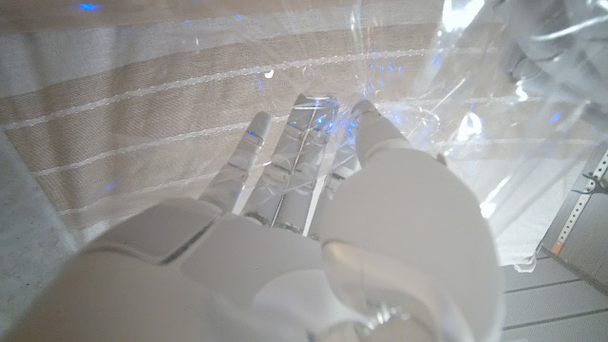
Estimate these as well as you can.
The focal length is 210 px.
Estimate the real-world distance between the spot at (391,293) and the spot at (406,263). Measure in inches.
0.3

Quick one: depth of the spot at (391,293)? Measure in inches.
1.9

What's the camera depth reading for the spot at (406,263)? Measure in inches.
1.9

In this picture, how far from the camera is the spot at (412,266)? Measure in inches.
1.8

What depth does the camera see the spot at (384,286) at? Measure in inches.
1.9

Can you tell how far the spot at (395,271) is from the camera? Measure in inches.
1.9

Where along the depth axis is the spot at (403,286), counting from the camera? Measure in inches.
1.8

